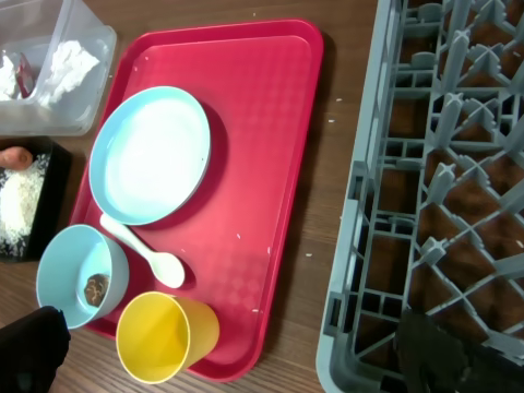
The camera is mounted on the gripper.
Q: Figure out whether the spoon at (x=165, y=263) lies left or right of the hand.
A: Easy: left.
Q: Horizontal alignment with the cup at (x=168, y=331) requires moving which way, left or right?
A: Left, that's it.
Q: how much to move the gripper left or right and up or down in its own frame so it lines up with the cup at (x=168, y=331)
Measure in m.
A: In gripper coordinates, pointing the fingers straight at the cup at (x=168, y=331) calls for a shift of 0.063 m to the left and 0.204 m down.
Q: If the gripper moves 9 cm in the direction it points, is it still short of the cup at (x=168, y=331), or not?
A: yep
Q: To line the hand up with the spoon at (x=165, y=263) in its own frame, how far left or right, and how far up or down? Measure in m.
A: The gripper should go 0.074 m to the left and 0.166 m down.
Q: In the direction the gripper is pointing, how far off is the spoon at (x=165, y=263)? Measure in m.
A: 0.261 m more.
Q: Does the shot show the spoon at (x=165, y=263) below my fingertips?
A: Nope.
